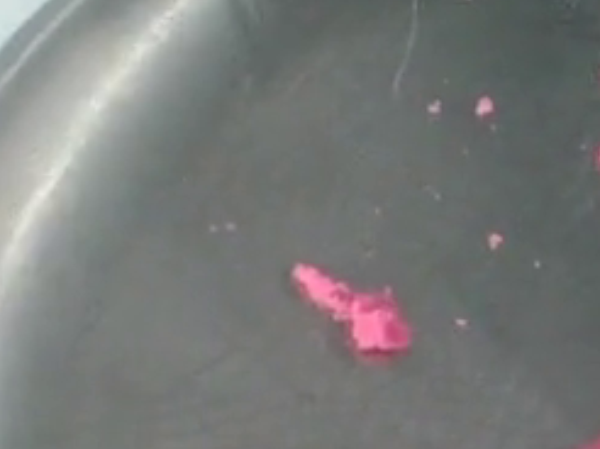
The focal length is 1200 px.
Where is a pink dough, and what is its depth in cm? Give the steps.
Position in the image: (374, 318)
Edge pixels: (319, 268), (400, 349)
Size in the image = sqrt((400 - 319)**2 + (349 - 268)**2) = 115 px
Physical size ~ 1.7 cm
Depth = focal length * physical size / size in the image = 1200 * 1.7 / 115 = 17.7 cm
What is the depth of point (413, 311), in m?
0.18
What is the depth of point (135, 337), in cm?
16.9
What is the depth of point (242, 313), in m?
0.17
